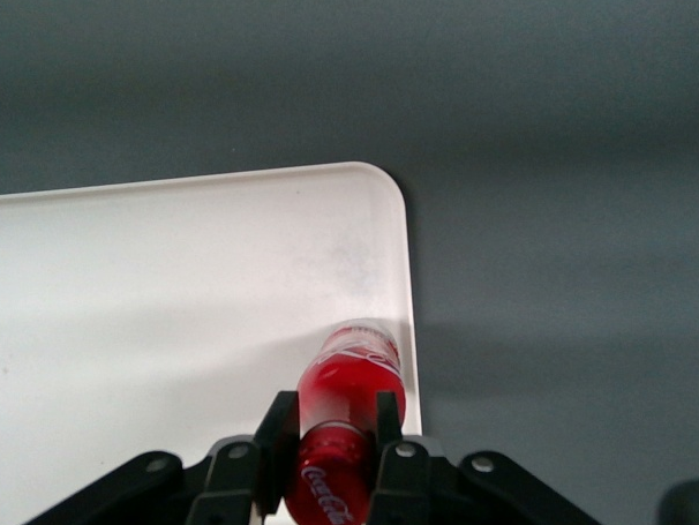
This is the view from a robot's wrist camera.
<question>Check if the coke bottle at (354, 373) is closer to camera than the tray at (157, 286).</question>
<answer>yes</answer>
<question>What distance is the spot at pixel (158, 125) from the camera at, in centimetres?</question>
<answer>approx. 31.5 centimetres</answer>
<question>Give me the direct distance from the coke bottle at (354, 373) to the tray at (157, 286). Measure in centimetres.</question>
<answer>approx. 19.4 centimetres</answer>
